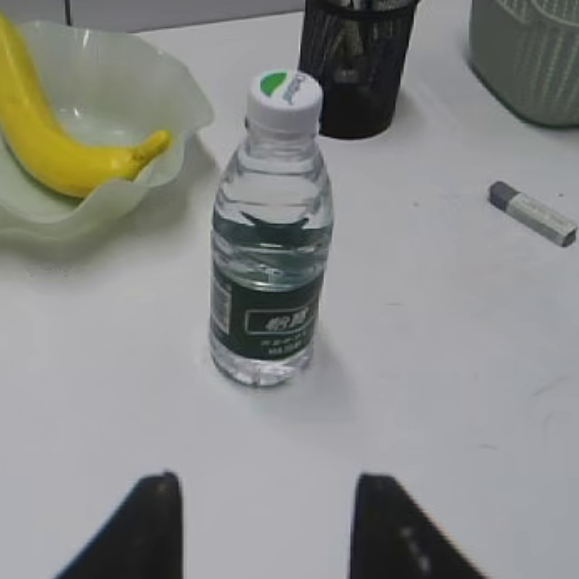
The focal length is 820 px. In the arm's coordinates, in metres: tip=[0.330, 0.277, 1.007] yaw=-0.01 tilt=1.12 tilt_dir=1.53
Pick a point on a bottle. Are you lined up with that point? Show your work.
Bottle: at (272, 242)
Where the gripper would land if it went straight down: below the picture
Error right in the picture ≈ 0.018 m
Error up in the picture ≈ 0.219 m
Picture right, in the arm's axes = (cos(yaw), sin(yaw)) = (cos(-0.01), sin(-0.01)) = (1.000, -0.010)
Picture up, in the arm's axes = (-sin(yaw), cos(yaw)) = (0.010, 1.000)
Move = error right × picture right + error up × picture up = 0.018 × (1.000, -0.010) + 0.219 × (0.010, 1.000) = (0.020, 0.219) m
New position = tip + move = (0.330, 0.277) + (0.020, 0.219) = (0.350, 0.496) m
Distance to move = √(0.020² + 0.219²) = 0.220 m
Lined up (within 0.02 m)? 0.220 ≥ 0.02, so no
